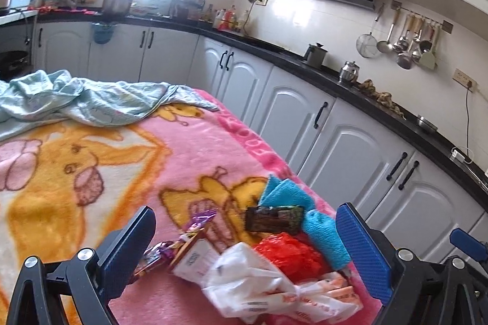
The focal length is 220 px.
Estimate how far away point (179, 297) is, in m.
0.19
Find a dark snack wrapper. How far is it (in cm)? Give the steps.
Position in the image: (274, 218)
Opposite edges: (244, 217), (303, 221)
Span in the image = √((303 - 244)² + (221 - 217)²) = 59 px
Physical span ≈ 7.8 cm
Distance = focal length · physical span / span in the image = 220 · 7.8 / 59 = 29.1 cm
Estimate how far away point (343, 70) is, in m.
1.11
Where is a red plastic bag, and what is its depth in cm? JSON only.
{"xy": [286, 250], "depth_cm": 21.6}
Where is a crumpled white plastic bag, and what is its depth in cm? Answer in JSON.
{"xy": [261, 283], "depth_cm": 16.3}
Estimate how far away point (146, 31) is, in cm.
131.6
